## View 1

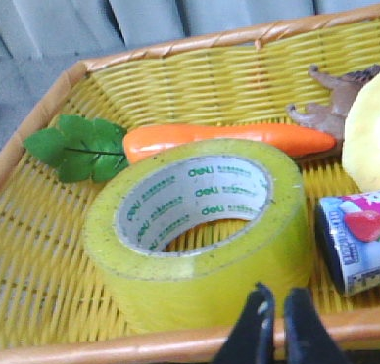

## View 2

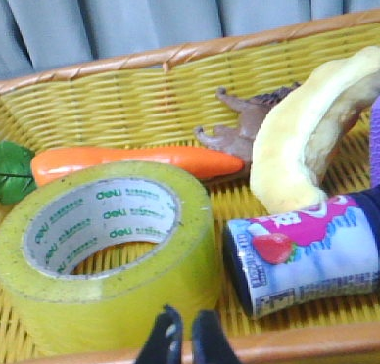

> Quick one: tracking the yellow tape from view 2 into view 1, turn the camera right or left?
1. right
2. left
1.
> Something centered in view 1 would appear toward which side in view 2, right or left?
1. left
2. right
1.
